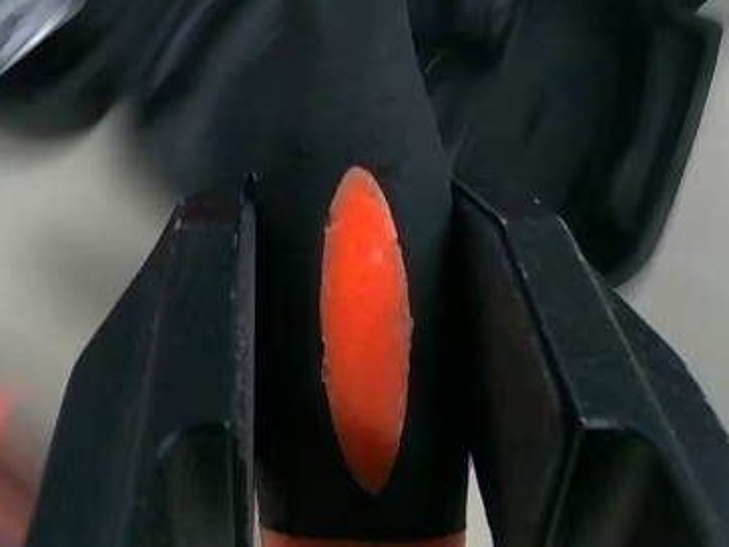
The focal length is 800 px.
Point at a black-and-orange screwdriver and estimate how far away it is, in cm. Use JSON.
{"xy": [348, 260], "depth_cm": 7.5}
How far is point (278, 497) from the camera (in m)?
0.08
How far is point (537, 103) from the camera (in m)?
0.20
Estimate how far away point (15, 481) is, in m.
0.17
